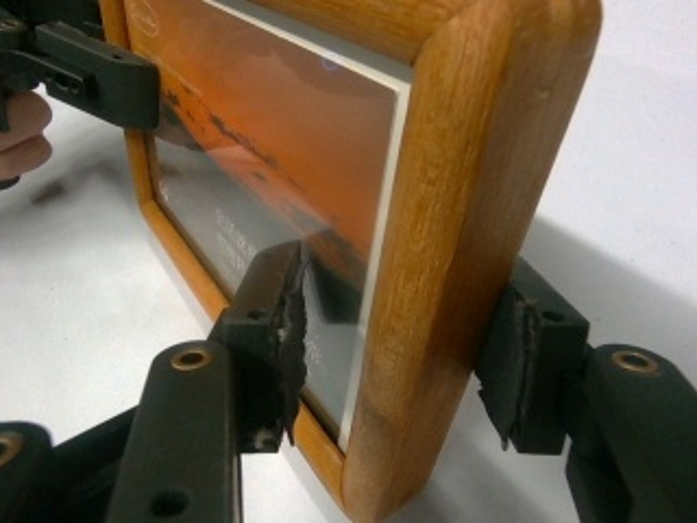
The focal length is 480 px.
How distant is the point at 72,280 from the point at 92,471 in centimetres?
18.2

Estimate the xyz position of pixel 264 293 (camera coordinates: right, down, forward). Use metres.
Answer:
(-0.013, 0.005, 0.074)

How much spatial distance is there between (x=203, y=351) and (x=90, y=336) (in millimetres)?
152

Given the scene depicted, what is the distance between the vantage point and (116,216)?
0.236 metres

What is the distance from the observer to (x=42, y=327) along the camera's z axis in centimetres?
20.0

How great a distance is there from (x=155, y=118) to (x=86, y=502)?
13.1cm

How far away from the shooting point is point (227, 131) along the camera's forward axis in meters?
0.103

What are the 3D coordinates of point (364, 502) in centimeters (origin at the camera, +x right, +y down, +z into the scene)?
(0.3, 4.7, 9.3)

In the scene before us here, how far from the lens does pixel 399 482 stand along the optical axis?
0.307 ft

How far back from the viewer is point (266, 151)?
90mm

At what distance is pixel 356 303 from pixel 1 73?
14.9cm

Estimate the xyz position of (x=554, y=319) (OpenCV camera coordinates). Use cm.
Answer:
(3.0, 0.8, 7.0)

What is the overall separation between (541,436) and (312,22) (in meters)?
0.072

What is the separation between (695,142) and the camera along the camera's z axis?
172 mm

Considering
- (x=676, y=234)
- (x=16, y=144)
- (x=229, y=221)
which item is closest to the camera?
(x=229, y=221)

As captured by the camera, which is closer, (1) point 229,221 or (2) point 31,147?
(1) point 229,221

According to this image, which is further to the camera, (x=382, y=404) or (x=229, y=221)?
(x=229, y=221)

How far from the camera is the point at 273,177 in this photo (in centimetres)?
9.1

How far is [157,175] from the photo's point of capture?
18.6 cm

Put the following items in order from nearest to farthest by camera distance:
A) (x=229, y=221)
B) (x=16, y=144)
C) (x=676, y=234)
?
1. (x=229, y=221)
2. (x=676, y=234)
3. (x=16, y=144)

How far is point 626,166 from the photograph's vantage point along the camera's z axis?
0.174 metres

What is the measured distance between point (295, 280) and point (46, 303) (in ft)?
0.586

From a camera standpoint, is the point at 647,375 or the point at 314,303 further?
the point at 314,303
